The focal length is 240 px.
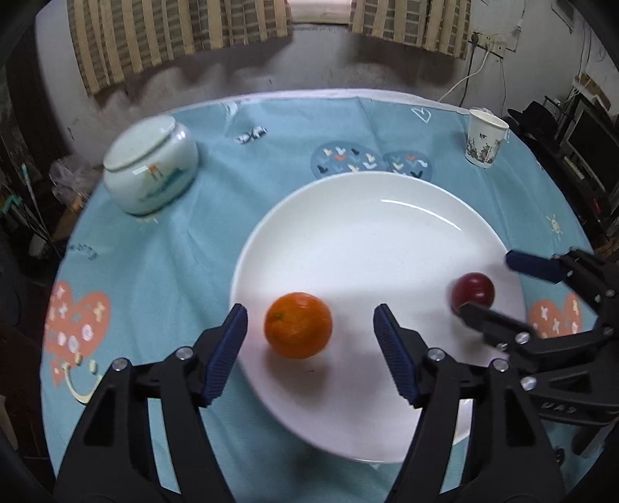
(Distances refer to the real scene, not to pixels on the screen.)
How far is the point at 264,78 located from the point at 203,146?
2.136 feet

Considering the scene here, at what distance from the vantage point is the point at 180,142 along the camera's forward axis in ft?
0.76

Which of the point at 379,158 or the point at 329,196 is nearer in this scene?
the point at 329,196

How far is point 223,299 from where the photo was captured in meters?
0.19

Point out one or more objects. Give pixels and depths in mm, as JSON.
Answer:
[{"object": "orange", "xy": [298, 325], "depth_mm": 141}, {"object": "big white plate", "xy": [371, 217], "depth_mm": 227}, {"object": "pale green lidded jar", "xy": [149, 170], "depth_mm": 205}, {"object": "plum", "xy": [473, 289], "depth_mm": 156}, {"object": "paper cup", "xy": [486, 137], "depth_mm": 259}]

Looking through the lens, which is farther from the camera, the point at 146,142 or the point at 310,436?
the point at 146,142

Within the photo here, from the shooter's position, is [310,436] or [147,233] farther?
[147,233]

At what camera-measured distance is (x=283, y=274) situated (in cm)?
19.6

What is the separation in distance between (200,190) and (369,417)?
28.9 cm

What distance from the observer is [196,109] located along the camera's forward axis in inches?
15.58

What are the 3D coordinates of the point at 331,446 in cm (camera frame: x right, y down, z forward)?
(1.3, 12.3, 10.6)

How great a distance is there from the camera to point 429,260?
205mm

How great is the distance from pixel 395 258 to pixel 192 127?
392 mm

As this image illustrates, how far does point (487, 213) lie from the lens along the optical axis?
0.801ft

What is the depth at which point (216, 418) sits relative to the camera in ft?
0.44

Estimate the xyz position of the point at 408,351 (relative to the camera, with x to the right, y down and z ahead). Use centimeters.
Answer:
(3.7, 4.0, 7.7)

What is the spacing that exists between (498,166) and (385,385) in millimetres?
392

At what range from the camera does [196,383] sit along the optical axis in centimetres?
6.2
